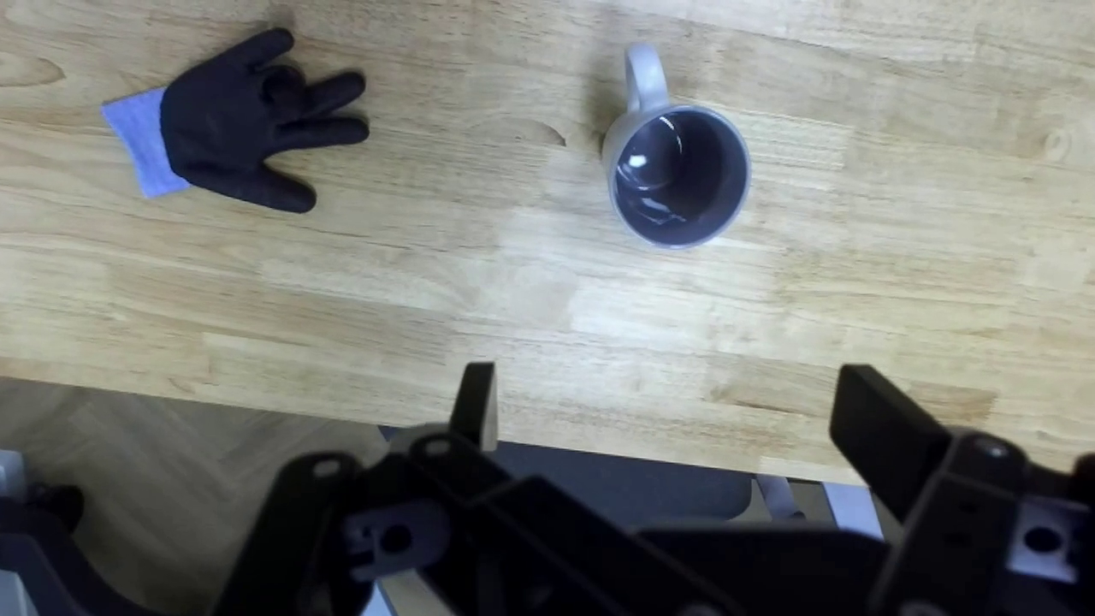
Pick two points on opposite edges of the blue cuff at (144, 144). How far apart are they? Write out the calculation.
Physical span ≈ 7.3 cm
Edges: (132, 96), (158, 195)
Apparent span = √((158 - 132)² + (195 - 96)²) = 102 px
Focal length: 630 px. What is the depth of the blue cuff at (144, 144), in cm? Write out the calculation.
Distance = focal length × physical span / apparent span = 630 × 7.3 / 102 = 45.1 cm
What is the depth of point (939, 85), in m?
0.47
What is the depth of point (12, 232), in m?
0.51
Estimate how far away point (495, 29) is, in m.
0.46
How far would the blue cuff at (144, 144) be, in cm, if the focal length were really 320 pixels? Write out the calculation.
Distance = focal length × physical span / apparent span = 320 × 7.3 / 102 = 22.9 cm
